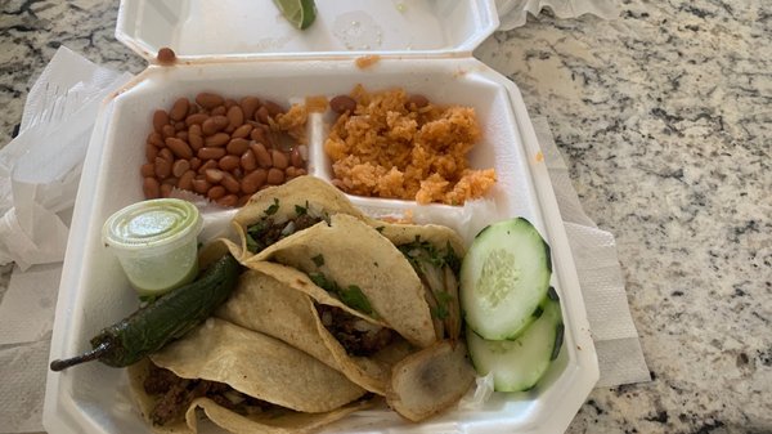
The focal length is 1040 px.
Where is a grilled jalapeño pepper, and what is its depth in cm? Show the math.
Location: (161, 320)
Edges: (52, 370), (238, 273)
Apparent size = √((238 - 52)² + (370 - 273)²) = 210 px
True size ≈ 9.6 cm
Depth = focal length · true size / apparent size = 1040 · 9.6 / 210 = 47.5 cm
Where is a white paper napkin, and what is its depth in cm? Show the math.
Location: (596, 277)
Edges: (542, 117), (629, 383)
Apparent size = √((629 - 542)² + (383 - 117)²) = 280 px
True size ≈ 14.5 cm
Depth = focal length · true size / apparent size = 1040 · 14.5 / 280 = 53.9 cm
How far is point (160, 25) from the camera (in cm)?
63.0
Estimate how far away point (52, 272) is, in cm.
53.9
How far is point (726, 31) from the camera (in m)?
0.712
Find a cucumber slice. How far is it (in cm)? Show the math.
Location: (505, 278)
Edges: (489, 339), (520, 218)
Apparent size = √((520 - 489)² + (339 - 218)²) = 125 px
True size ≈ 5.7 cm
Depth = focal length · true size / apparent size = 1040 · 5.7 / 125 = 47.4 cm
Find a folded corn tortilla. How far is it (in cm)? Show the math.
Location: (304, 323)
Edges: (239, 282), (389, 372)
Apparent size = √((389 - 239)² + (372 - 282)²) = 175 px
True size ≈ 8.1 cm
Depth = focal length · true size / apparent size = 1040 · 8.1 / 175 = 48.1 cm
